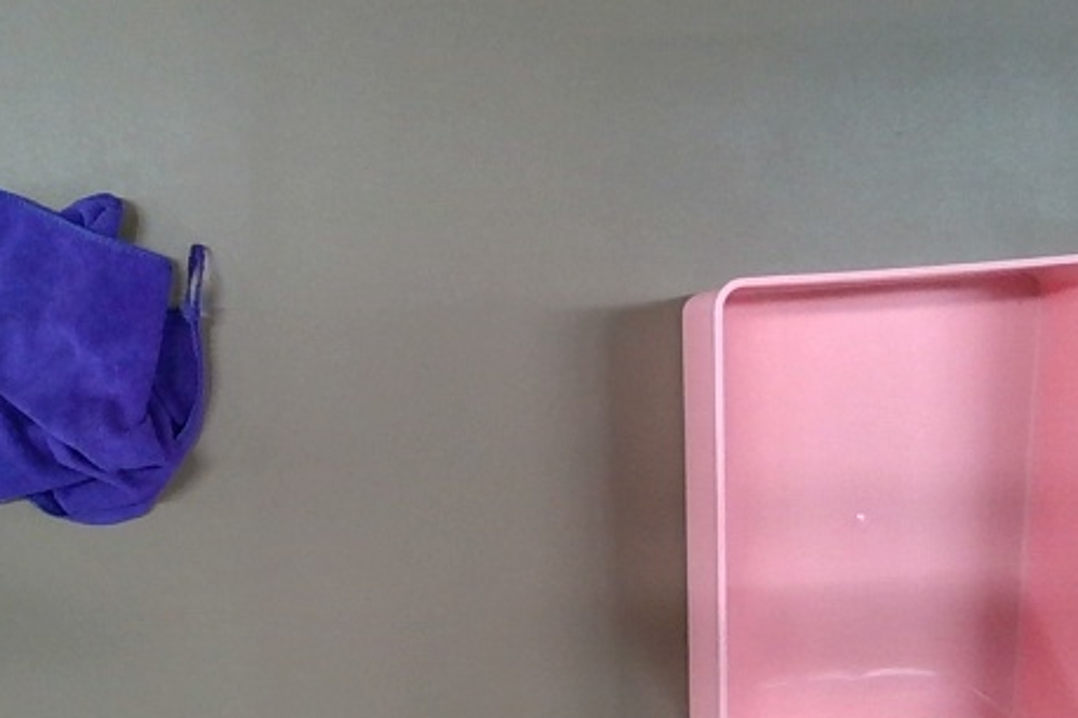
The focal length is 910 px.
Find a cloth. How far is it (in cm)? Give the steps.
Position in the image: (81, 422)
Edges: (63, 515), (73, 202)
Size in pixels = √((73 − 63)² + (515 − 202)²) = 313 px
Real size ≈ 19.2 cm
Depth = focal length × real size ÷ size in pixels = 910 × 19.2 ÷ 313 = 55.8 cm
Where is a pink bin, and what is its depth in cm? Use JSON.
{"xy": [928, 448], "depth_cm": 57.9}
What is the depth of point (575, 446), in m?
0.580
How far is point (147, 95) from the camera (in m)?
0.537
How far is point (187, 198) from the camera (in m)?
0.550
